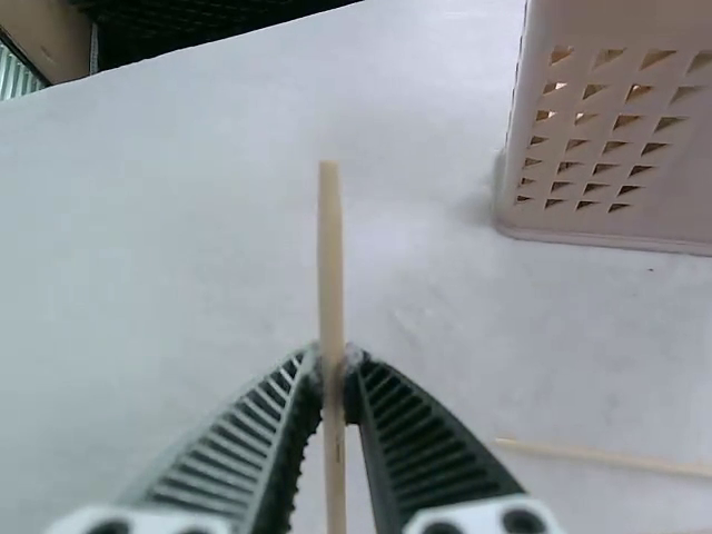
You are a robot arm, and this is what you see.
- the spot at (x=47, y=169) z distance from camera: 32.8 centimetres
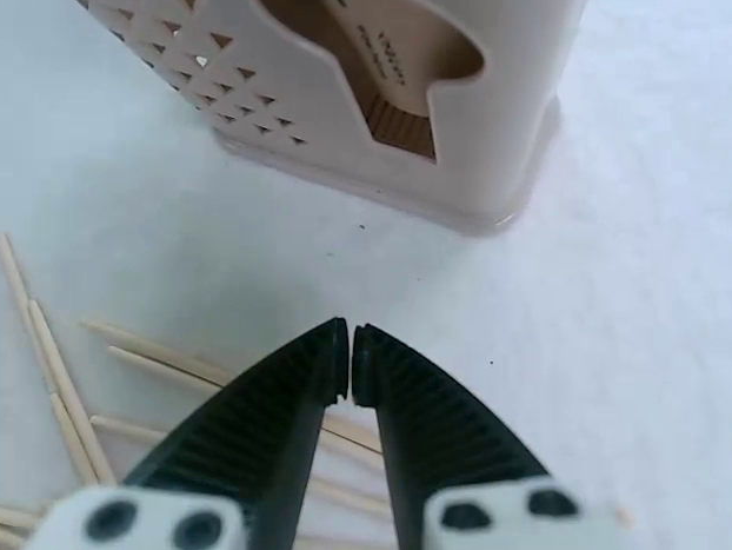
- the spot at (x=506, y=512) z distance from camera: 7.6 centimetres
